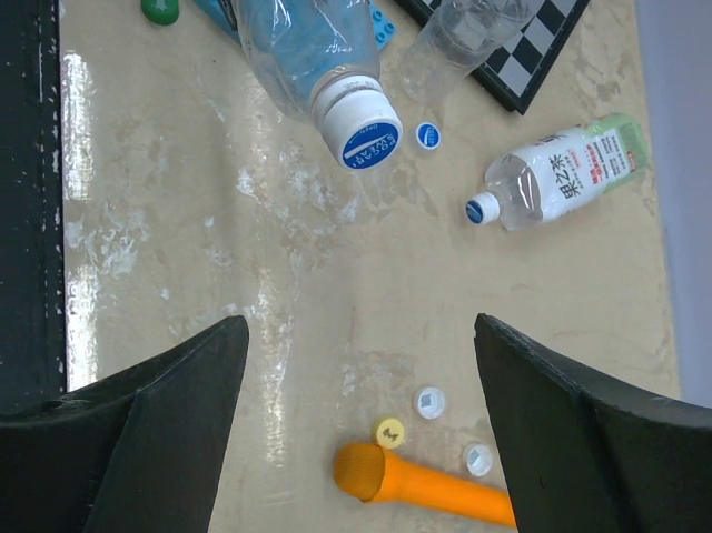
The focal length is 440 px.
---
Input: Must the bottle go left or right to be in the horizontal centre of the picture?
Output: left
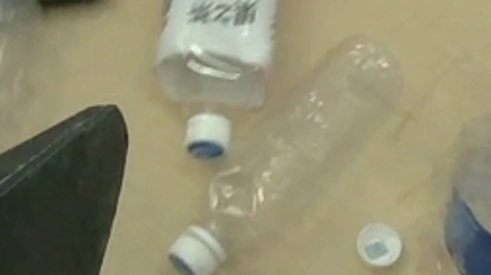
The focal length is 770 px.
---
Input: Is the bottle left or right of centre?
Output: right
